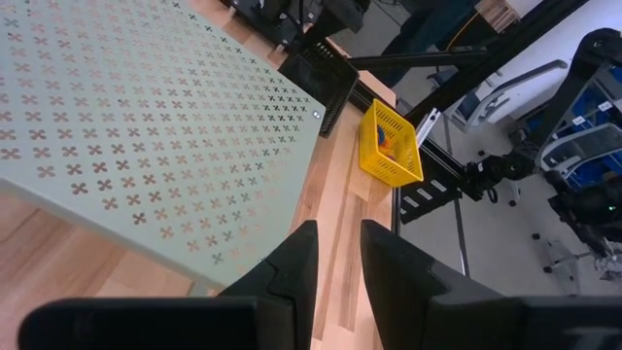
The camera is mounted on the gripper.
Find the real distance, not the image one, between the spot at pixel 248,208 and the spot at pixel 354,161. about 14.7 in
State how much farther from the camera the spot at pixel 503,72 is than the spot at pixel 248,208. about 89.1 in
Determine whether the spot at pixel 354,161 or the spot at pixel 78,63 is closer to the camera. the spot at pixel 78,63
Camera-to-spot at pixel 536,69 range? about 89.0 in
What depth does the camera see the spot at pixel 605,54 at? about 23.3 in
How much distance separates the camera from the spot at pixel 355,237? about 18.4 in
